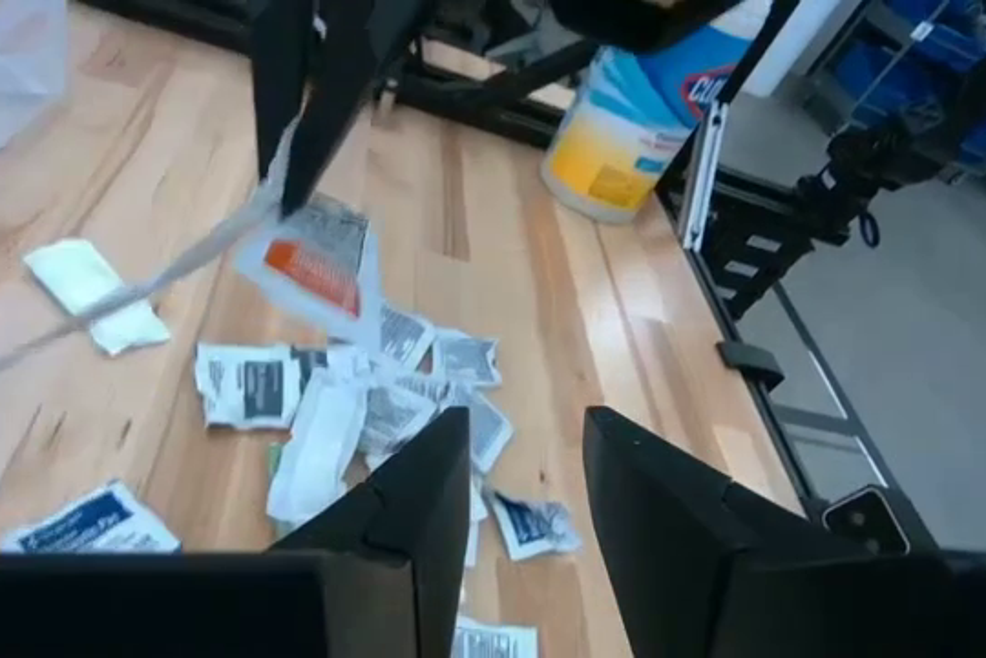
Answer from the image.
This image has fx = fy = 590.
After a pan to centre the plain white packet @ <309, 487> that stops halfway, on which side of centre does the plain white packet @ <309, 487> remain, right or left? Left
Bucketing x into two bins where bin 0 is the left half, which does the plain white packet @ <309, 487> fall in, column 1 or column 0? Column 0
